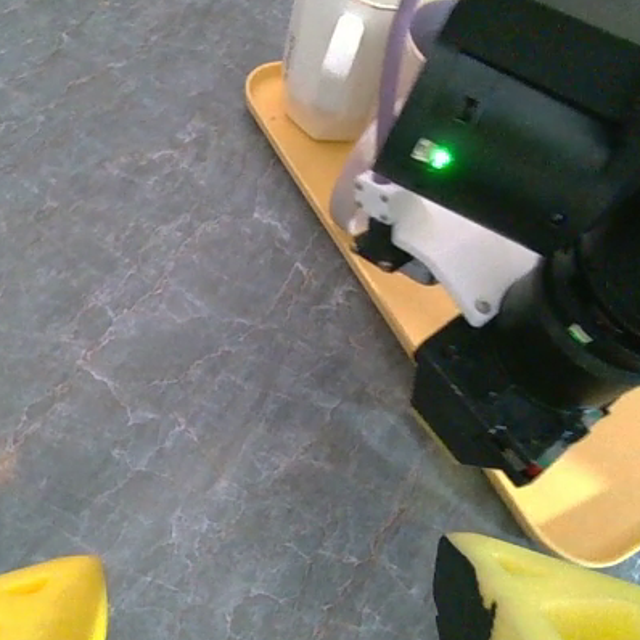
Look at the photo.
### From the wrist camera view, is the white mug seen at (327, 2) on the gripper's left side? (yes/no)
No.

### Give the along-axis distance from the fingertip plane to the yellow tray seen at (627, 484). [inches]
Approx. 8.0 in.

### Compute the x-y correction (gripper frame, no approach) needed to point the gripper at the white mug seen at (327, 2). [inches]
1.2 in right, 3.4 in up.

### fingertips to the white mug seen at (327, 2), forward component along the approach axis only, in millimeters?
Approx. 319 mm.

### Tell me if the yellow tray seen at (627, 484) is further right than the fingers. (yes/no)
Yes.

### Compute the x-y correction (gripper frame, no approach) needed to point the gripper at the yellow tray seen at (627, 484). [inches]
7.6 in right, 5.8 in down.

